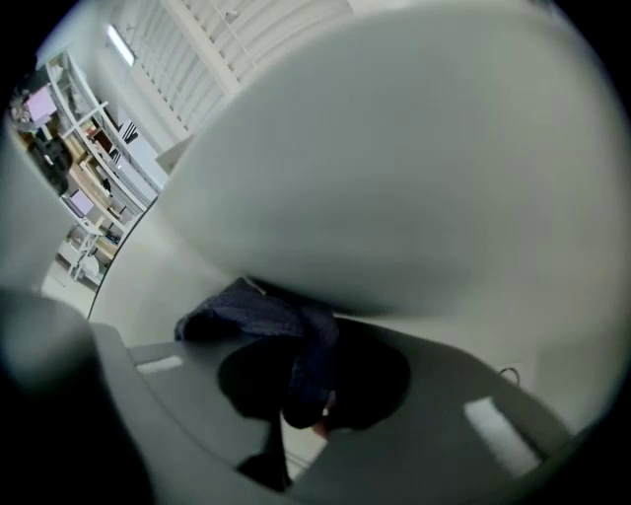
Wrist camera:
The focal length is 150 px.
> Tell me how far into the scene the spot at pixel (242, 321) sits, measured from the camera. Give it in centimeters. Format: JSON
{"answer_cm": 7.7}
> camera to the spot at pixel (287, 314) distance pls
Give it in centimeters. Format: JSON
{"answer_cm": 8.9}
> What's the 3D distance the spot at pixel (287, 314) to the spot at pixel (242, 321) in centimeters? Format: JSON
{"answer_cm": 2.8}
